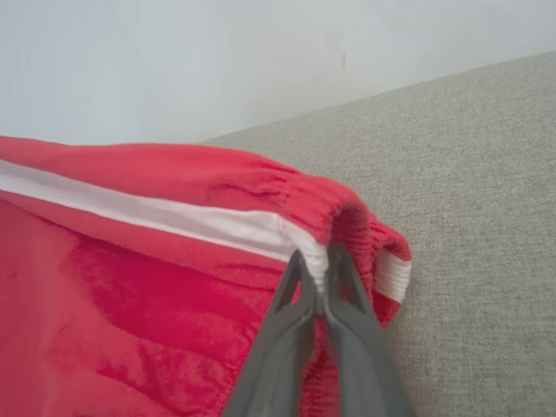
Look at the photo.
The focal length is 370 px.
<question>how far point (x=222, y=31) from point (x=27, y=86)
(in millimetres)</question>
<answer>Approximately 355 mm</answer>
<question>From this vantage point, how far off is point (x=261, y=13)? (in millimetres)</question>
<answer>Approximately 490 mm</answer>
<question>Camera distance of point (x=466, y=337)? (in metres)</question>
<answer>Approximately 0.112 m</answer>
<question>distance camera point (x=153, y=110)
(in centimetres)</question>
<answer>Approximately 62.0 cm</answer>
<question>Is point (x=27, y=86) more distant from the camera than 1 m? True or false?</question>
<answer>False</answer>
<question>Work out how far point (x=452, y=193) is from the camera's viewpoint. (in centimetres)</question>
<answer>Approximately 17.0 cm</answer>
